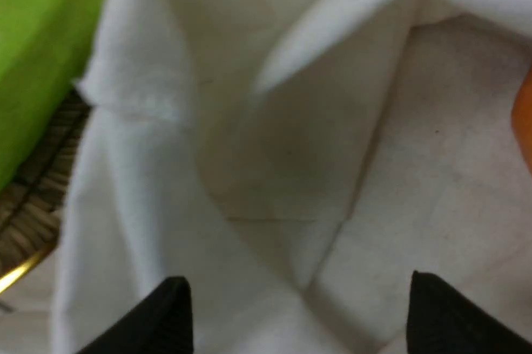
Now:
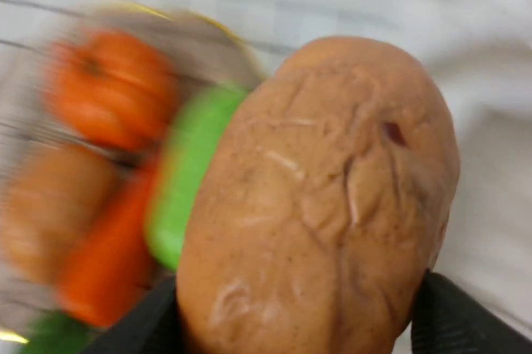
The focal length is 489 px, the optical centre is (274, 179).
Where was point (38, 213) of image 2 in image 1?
out of view
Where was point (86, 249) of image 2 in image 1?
out of view
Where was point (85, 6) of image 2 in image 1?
out of view
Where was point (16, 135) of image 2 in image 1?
out of view
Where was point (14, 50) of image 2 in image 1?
out of view
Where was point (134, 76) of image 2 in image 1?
out of view
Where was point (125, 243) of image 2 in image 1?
out of view
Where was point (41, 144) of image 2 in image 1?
out of view
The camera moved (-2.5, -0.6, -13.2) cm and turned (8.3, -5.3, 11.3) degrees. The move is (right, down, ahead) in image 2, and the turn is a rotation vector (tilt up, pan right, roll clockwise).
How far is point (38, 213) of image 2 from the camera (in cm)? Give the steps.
Same point in image 1: out of view, so can't triangulate
Depth by eye ≈ 30.0 cm
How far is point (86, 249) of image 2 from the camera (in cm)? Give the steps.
Same point in image 1: out of view, so can't triangulate
Depth by eye ≈ 29.9 cm
